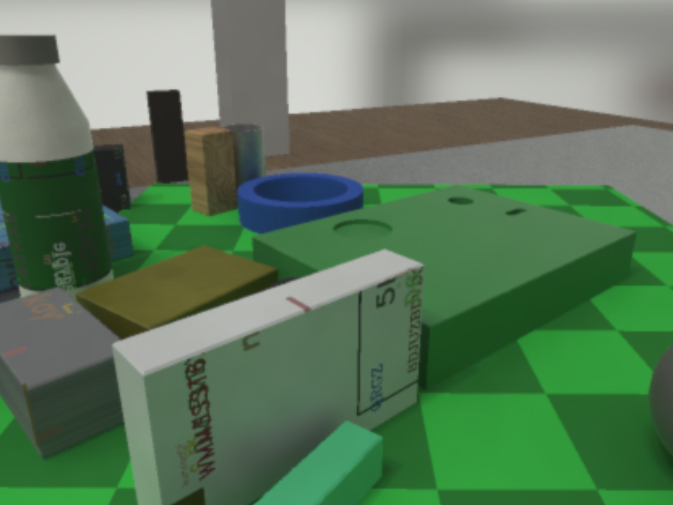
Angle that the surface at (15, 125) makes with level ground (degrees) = 69
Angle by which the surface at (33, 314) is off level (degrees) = 0
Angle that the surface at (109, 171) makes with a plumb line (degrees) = 0
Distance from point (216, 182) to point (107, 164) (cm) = 9
